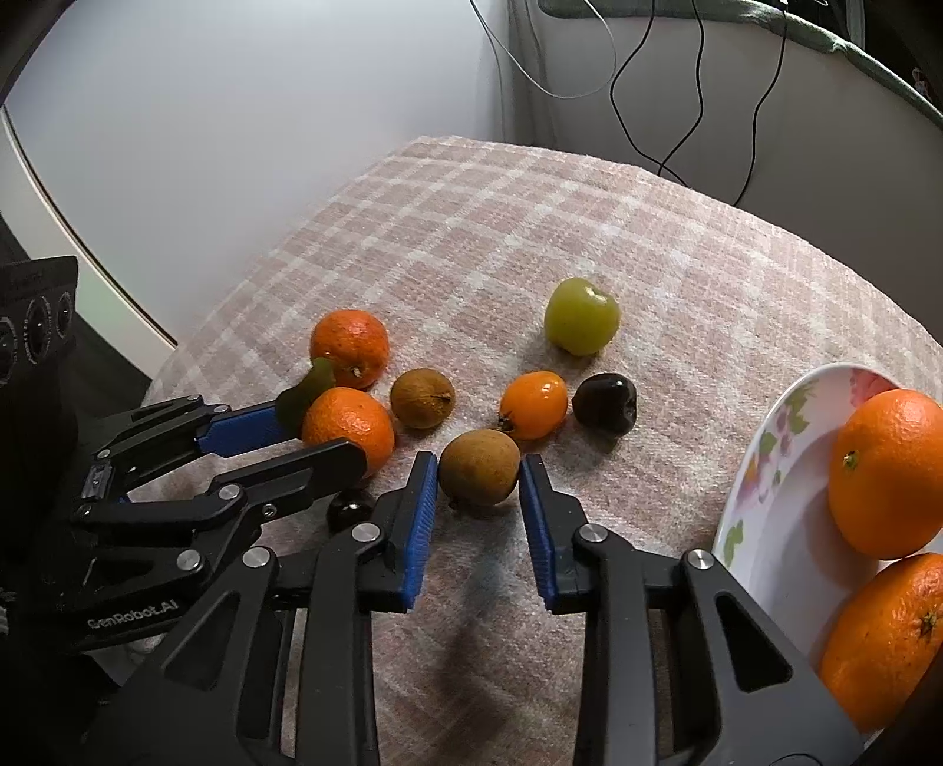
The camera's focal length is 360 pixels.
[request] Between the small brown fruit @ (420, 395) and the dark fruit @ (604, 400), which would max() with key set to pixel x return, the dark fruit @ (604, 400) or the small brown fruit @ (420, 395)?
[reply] The dark fruit
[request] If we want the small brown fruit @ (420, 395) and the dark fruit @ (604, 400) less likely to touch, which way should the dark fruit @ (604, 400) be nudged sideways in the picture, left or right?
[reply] Right
